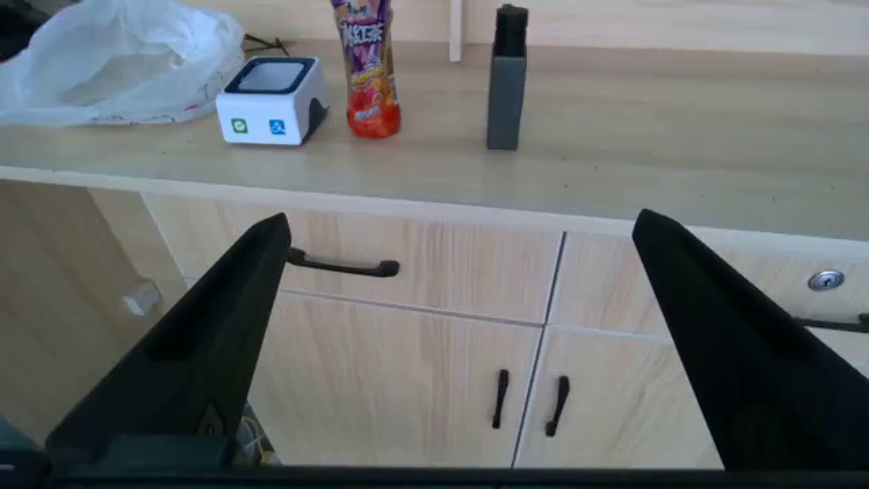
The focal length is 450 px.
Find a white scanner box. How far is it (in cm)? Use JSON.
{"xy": [273, 101], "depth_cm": 47.7}
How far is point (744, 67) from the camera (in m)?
0.602
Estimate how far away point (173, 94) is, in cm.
56.0
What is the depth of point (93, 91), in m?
0.589
